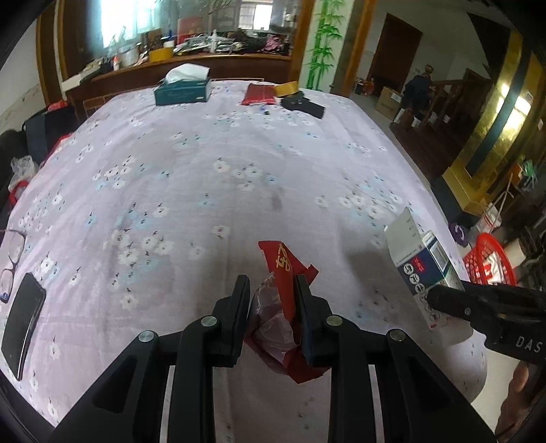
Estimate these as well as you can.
[request] What's the distance to the spot at pixel (109, 246) from the camera position?
A: 0.780 m B: 1.545 m C: 0.394 m D: 0.199 m
[reply] D
[request] Compute the depth of the spot at pixel (137, 177) in camera coordinates.
A: 0.270 m B: 0.183 m
[reply] A
[request] Can you tell how far the spot at pixel (309, 350) is from the camera?
A: 0.031 m B: 0.067 m C: 0.145 m
[reply] B
[request] Assess if the spot at pixel (167, 290) is at a larger distance from the camera than the spot at pixel (204, 143).
A: No B: Yes
[reply] A
[request] depth of the spot at pixel (378, 346)
A: 0.034 m B: 0.121 m C: 0.018 m D: 0.064 m
[reply] D
[request] How far from the camera would you say the spot at pixel (236, 345) is?
A: 0.072 m B: 0.100 m C: 0.141 m
[reply] A
[request] Roughly how far is the spot at pixel (204, 143) from the spot at pixel (309, 350) in the actual scene?
A: 0.098 m B: 0.186 m C: 0.354 m
[reply] C
[request] I need the actual distance from the spot at pixel (167, 290) to the spot at pixel (236, 345), not the on-screen one.
A: 0.270 m B: 0.145 m C: 0.078 m
[reply] B
